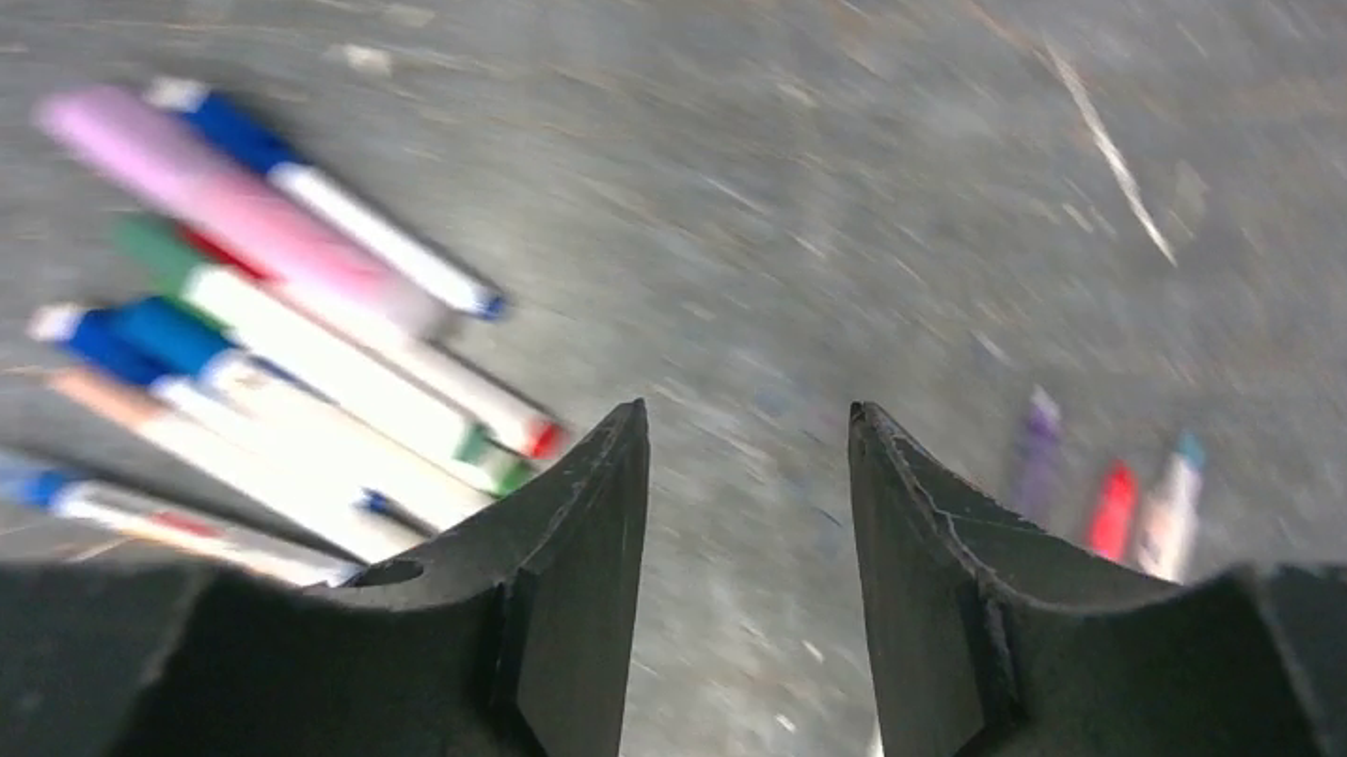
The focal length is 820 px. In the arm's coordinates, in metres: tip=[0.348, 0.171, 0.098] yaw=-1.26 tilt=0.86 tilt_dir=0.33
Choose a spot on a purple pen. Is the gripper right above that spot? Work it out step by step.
Purple pen: pixel (1041, 426)
Going straight down, the gripper lands at: (758, 373)
Offset right in the picture ≈ 0.083 m
Offset up in the picture ≈ -0.015 m
Picture right, in the arm's axes = (cos(yaw), sin(yaw)) = (cos(-1.26), sin(-1.26)) = (0.306, -0.952)
Picture up, in the arm's axes = (-sin(yaw), cos(yaw)) = (0.952, 0.306)
Move = offset right × picture right + offset up × picture up = 0.083 × (0.306, -0.952) + (-0.015) × (0.952, 0.306) = (0.011, -0.084) m
Target = tip + move = (0.348, 0.171) + (0.011, -0.084) = (0.359, 0.087) m
Length of the move = √(0.011² + (-0.084)²) = 0.085 m
Lined up (within 0.02 m)? 0.085 ≥ 0.02, so no
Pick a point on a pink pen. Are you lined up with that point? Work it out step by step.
Pink pen: pixel (100, 121)
Going straight down, the gripper lands at: (758, 373)
Offset right in the picture ≈ -0.182 m
Offset up in the picture ≈ 0.070 m
Picture right, in the arm's axes = (cos(yaw), sin(yaw)) = (cos(-1.26), sin(-1.26)) = (0.306, -0.952)
Picture up, in the arm's axes = (-sin(yaw), cos(yaw)) = (0.952, 0.306)
Move = offset right × picture right + offset up × picture up = -0.182 × (0.306, -0.952) + 0.070 × (0.952, 0.306) = (0.011, 0.195) m
Target = tip + move = (0.348, 0.171) + (0.011, 0.195) = (0.359, 0.366) m
Length of the move = √(0.011² + 0.195²) = 0.195 m
Lined up (within 0.02 m)? 0.195 ≥ 0.02, so no
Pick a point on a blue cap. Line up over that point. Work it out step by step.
Blue cap: pixel (160, 328)
Going straight down, the gripper lands at: (758, 373)
Offset right in the picture ≈ -0.171 m
Offset up in the picture ≈ 0.013 m
Picture right, in the arm's axes = (cos(yaw), sin(yaw)) = (cos(-1.26), sin(-1.26)) = (0.306, -0.952)
Picture up, in the arm's axes = (-sin(yaw), cos(yaw)) = (0.952, 0.306)
Move = offset right × picture right + offset up × picture up = -0.171 × (0.306, -0.952) + 0.013 × (0.952, 0.306) = (-0.040, 0.167) m
Target = tip + move = (0.348, 0.171) + (-0.040, 0.167) = (0.308, 0.338) m
Length of the move = √((-0.040)² + 0.167²) = 0.172 m
Lined up to begin with (within 0.02 m)? 0.172 ≥ 0.02, so no
